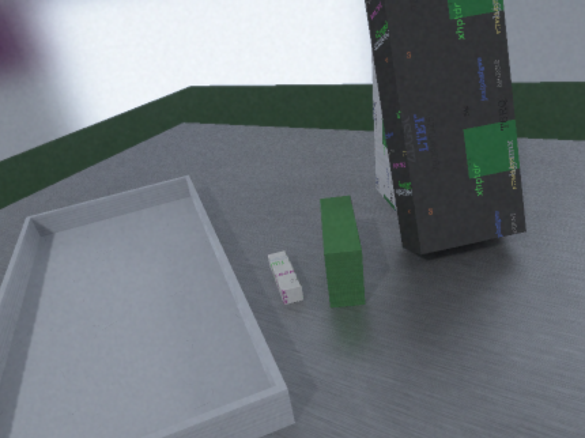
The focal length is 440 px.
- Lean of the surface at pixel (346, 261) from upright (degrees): 0 degrees
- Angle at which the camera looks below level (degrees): 28 degrees
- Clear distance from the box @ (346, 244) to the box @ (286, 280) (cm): 2.1 cm
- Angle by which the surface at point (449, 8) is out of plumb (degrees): 23 degrees
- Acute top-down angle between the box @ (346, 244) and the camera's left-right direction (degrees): 89 degrees
